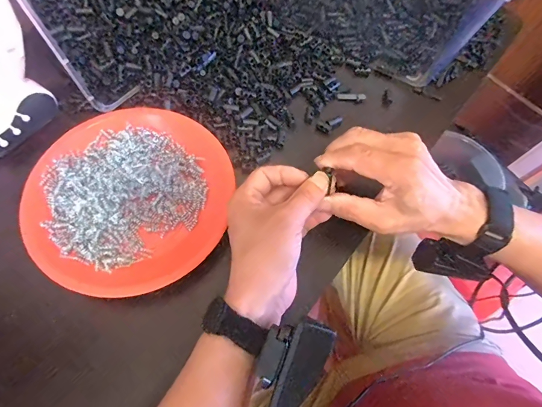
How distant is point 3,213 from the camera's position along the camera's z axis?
1.212ft

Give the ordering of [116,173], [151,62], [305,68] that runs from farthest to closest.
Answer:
[305,68] > [151,62] > [116,173]

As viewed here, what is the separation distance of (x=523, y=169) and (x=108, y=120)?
75.6cm

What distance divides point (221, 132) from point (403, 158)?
200 mm

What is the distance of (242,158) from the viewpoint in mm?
374

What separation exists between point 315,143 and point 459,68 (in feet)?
0.757

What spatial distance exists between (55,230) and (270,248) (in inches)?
8.26

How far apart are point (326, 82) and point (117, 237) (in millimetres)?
302

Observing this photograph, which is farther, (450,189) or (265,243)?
(450,189)

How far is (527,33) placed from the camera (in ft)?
2.048

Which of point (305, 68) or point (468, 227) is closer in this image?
point (468, 227)

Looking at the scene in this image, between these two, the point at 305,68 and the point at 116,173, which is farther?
the point at 305,68

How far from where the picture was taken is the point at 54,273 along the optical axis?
292 millimetres

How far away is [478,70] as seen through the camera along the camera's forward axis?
0.456 m

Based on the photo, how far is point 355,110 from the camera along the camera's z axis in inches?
16.73

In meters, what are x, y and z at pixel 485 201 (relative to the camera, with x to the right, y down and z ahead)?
(0.193, -0.002, 0.317)

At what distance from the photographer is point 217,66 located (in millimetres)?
408

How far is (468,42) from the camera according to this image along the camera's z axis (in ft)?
1.525

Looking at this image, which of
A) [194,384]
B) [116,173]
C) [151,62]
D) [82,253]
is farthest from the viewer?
[151,62]

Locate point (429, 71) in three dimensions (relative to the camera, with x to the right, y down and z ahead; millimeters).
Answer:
(204, -171, 447)

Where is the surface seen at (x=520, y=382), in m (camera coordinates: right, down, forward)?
(0.301, 0.216, 0.434)

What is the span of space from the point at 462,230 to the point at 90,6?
0.449 metres

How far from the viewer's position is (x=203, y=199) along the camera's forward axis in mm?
350
